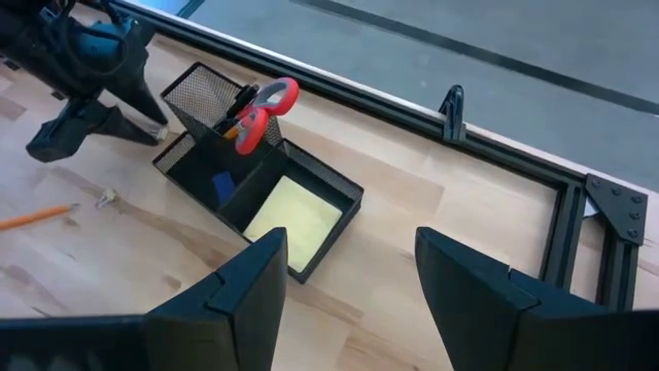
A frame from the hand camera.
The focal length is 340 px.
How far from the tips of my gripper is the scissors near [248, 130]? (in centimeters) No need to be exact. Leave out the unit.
18
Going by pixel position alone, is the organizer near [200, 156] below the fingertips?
no
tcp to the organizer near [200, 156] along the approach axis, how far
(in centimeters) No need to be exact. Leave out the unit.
29
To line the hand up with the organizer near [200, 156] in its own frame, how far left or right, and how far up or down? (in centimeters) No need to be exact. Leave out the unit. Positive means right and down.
-17, 5
